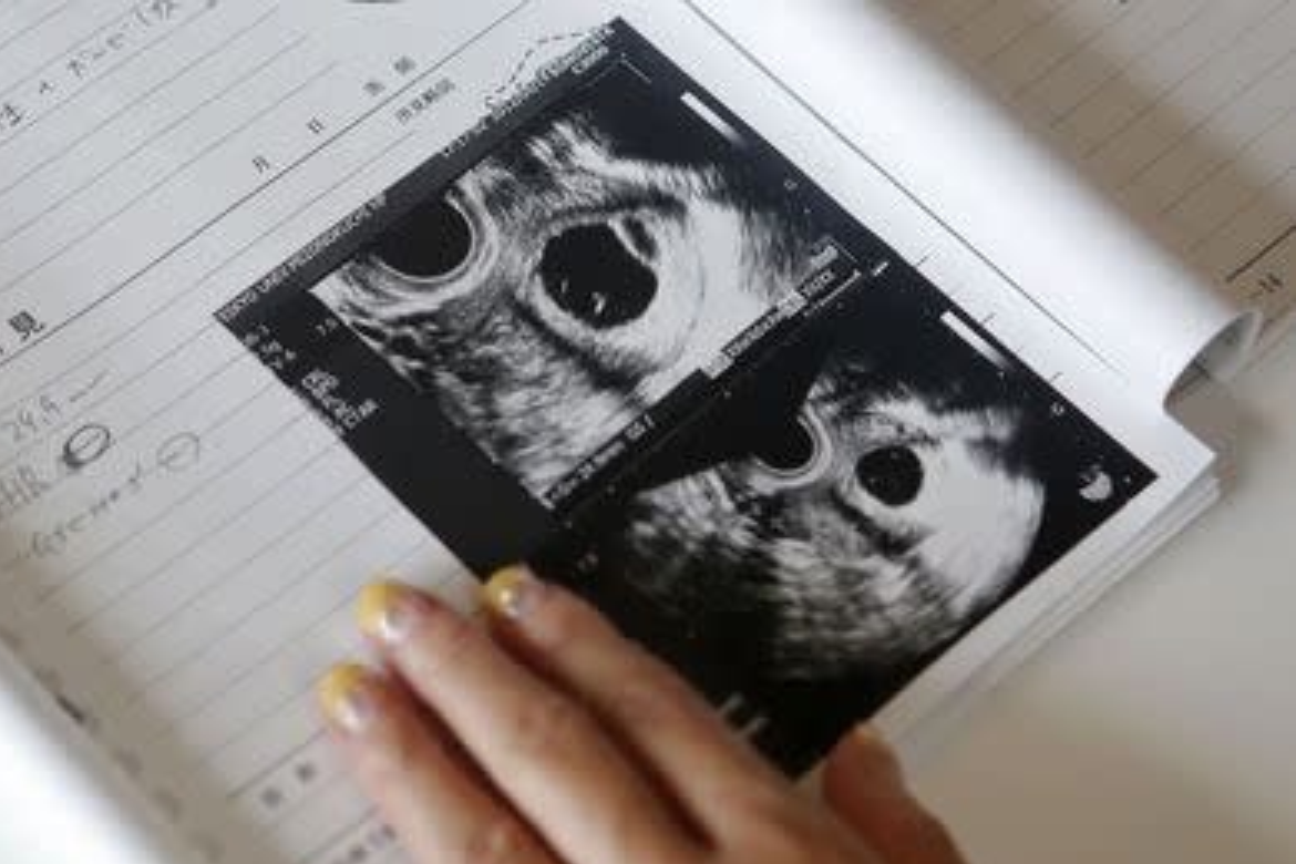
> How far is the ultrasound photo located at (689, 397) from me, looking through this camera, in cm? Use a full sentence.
The estimated depth of the ultrasound photo located at (689, 397) from the camera is 50.3 centimetres.
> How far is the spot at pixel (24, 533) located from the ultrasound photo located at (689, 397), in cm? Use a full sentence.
In the real scene, the spot at pixel (24, 533) and the ultrasound photo located at (689, 397) are separated by 11.3 centimetres, point to point.
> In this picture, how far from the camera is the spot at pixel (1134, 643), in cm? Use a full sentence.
From the viewpoint of this photo, the spot at pixel (1134, 643) is 49.3 centimetres away.
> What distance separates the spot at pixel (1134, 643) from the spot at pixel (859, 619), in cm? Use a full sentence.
The spot at pixel (1134, 643) and the spot at pixel (859, 619) sit about 4.7 centimetres from each other.
